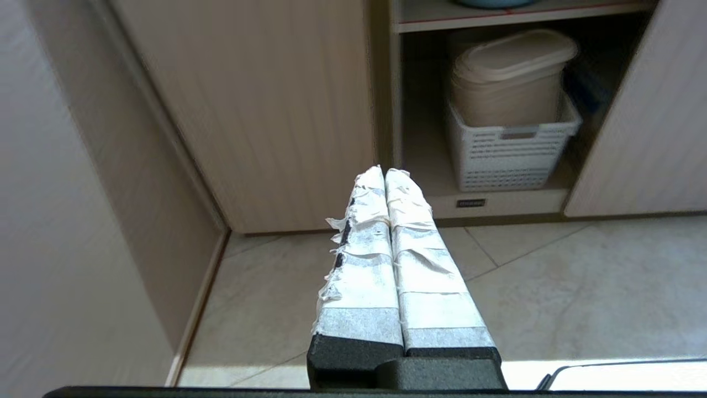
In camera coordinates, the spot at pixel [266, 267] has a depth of 914 millimeters.
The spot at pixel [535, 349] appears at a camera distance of 719 millimeters.
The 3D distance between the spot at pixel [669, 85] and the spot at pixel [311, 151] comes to 672 millimeters.
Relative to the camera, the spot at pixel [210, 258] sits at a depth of 893 millimeters.
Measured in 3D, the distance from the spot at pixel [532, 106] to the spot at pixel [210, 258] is 841 millimeters.
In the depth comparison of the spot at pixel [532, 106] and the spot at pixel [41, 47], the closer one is the spot at pixel [41, 47].
